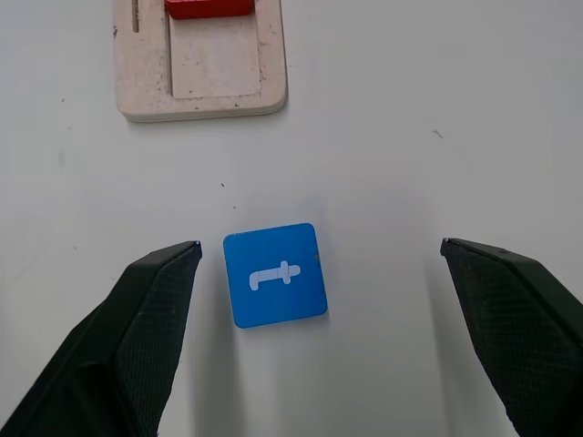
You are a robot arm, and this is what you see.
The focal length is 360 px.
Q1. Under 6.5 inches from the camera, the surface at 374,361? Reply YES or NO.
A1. YES.

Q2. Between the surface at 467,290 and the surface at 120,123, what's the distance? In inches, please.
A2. I'd say 5 inches.

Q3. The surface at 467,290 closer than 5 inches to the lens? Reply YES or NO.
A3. YES.

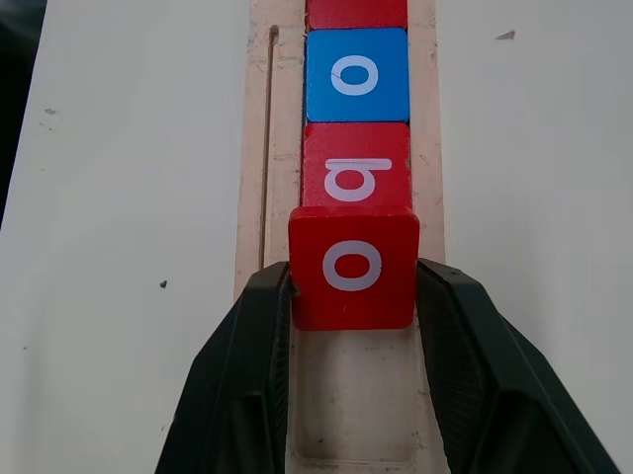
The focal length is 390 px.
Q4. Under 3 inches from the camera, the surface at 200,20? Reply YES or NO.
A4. NO.

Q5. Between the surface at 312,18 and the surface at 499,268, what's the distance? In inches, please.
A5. I'd say 4 inches.

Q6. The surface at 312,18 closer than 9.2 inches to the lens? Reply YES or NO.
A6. YES.

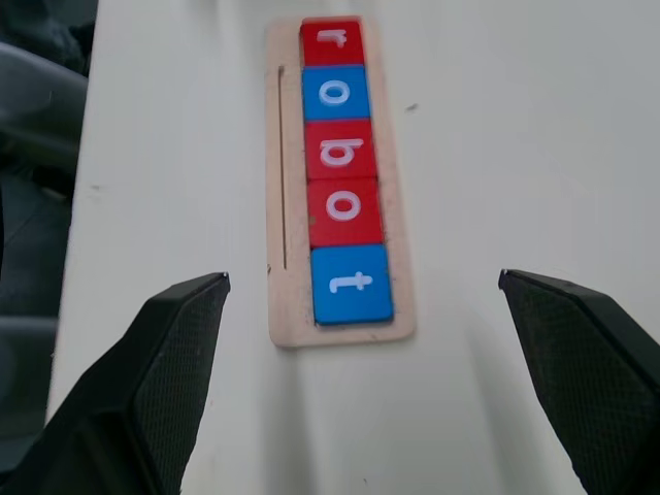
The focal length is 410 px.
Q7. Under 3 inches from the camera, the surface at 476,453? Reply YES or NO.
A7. NO.

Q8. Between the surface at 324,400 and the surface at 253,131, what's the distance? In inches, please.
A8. I'd say 5 inches.

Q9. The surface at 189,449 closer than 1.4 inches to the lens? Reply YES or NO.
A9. NO.

